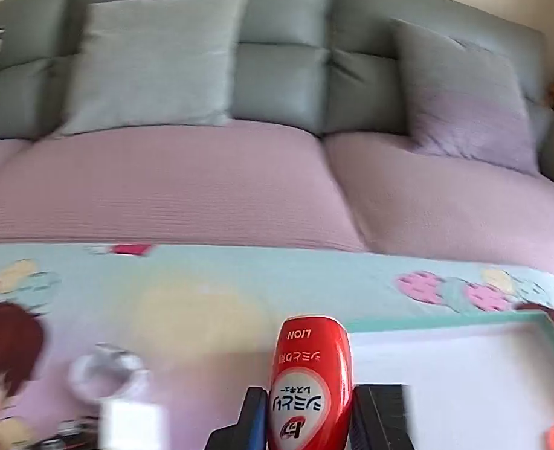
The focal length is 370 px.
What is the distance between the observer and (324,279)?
376 millimetres

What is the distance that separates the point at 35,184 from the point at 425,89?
2.726 feet

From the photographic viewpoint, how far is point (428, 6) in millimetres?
898

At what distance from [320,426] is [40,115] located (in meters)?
1.113

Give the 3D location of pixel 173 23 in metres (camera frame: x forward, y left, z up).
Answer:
(0.763, 0.244, 0.486)

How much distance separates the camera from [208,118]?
77.9 centimetres

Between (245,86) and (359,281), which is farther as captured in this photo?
(245,86)

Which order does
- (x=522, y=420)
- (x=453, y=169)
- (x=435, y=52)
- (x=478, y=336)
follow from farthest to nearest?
1. (x=435, y=52)
2. (x=453, y=169)
3. (x=478, y=336)
4. (x=522, y=420)

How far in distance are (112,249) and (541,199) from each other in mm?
827

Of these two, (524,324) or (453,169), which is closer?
(524,324)

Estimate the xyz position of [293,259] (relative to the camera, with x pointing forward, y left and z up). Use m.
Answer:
(0.405, -0.018, -0.038)

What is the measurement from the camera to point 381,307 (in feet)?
1.135

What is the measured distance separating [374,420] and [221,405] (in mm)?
190

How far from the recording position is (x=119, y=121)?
2.424ft

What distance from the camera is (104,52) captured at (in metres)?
0.733

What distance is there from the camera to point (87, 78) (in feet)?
2.383

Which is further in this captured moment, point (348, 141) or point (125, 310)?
point (348, 141)

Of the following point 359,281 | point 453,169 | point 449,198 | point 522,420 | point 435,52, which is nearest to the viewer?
point 522,420

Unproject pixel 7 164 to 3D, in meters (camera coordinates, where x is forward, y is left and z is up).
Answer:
(0.623, 0.559, 0.159)

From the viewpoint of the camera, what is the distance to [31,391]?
22.9 centimetres

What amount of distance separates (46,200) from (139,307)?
0.313 m

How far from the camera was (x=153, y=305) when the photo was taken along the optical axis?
32.5 centimetres

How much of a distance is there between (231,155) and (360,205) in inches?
9.46
